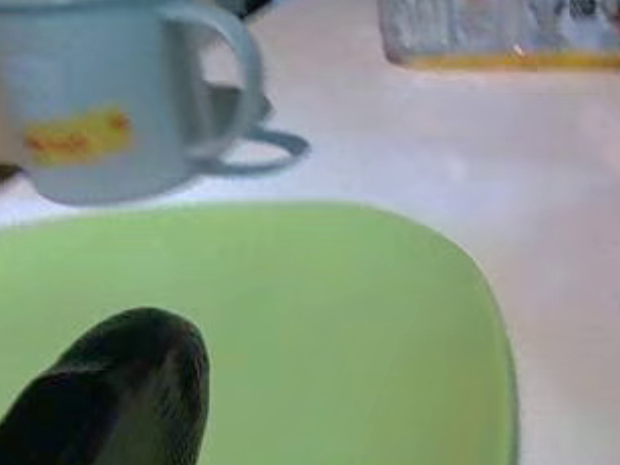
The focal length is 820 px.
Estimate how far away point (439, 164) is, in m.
0.319
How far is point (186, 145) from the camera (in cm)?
30.9
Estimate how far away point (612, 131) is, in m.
0.335
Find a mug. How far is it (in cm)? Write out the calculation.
Pixel: (83, 23)
Opposite edges: (7, 102), (236, 19)
Apparent size = sqrt((236 - 7)^2 + (102 - 19)^2) = 244 px
Actual size ≈ 8.6 cm
Depth = focal length * actual size / apparent size = 820 * 8.6 / 244 = 28.9 cm
